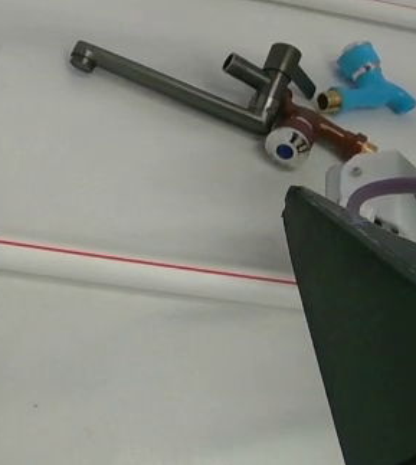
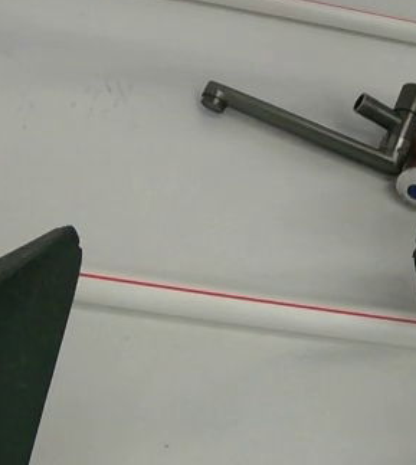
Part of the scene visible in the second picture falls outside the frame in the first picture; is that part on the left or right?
Left.
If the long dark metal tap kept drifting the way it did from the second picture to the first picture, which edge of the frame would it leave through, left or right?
Left.
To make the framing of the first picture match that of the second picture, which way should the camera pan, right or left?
Left.
